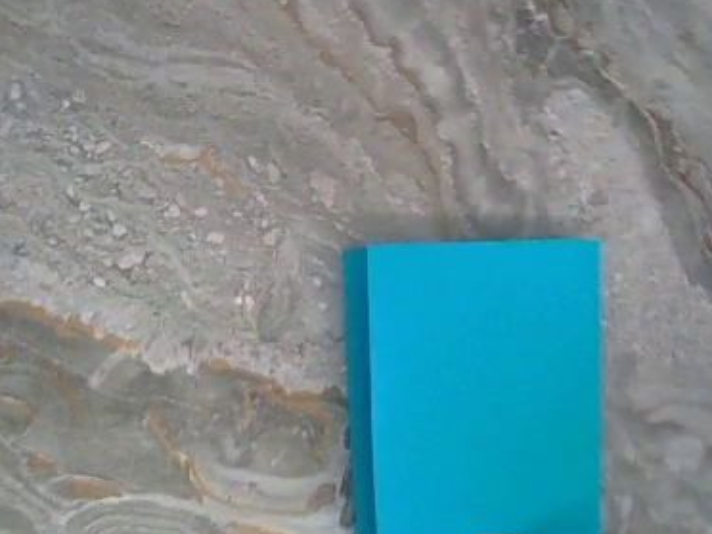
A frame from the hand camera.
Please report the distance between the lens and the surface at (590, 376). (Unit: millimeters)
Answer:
245
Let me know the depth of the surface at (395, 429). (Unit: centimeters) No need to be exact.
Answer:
21
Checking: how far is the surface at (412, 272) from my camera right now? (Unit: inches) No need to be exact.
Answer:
8
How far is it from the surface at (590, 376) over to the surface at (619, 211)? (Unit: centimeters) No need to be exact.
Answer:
6
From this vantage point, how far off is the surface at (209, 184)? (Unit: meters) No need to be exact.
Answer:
0.19
